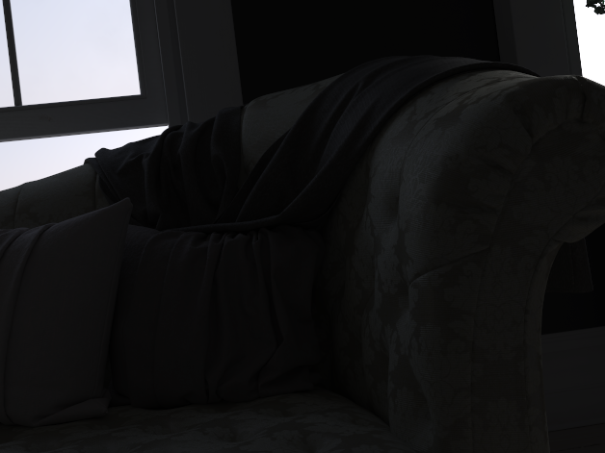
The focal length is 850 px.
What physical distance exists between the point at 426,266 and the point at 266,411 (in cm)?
47

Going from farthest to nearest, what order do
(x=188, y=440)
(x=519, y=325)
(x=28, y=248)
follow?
(x=28, y=248), (x=188, y=440), (x=519, y=325)

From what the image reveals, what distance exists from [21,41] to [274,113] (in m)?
1.14

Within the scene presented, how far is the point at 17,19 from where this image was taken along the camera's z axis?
272cm

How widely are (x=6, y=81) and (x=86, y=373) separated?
4.52 ft

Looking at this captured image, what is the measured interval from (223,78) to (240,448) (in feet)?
5.43

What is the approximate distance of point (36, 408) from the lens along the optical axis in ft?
5.27

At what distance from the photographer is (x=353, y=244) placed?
65.9 inches

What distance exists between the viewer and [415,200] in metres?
1.31

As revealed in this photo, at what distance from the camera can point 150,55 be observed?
9.05 ft

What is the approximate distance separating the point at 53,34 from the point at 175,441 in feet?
5.90

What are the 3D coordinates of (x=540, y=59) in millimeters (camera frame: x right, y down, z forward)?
(796, -560, 2900)

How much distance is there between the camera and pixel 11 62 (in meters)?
2.70

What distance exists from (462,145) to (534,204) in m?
0.13

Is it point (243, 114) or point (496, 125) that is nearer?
point (496, 125)

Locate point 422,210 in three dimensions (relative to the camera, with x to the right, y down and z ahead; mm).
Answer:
(178, -24, 1281)

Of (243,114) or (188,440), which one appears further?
(243,114)

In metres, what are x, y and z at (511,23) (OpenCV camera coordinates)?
(0.70, -0.68, 2.90)

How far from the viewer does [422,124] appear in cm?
146

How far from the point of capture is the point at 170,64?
2717 millimetres

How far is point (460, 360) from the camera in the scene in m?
1.21

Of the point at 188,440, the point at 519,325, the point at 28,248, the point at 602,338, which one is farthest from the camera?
the point at 602,338

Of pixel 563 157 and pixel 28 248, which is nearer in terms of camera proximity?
pixel 563 157
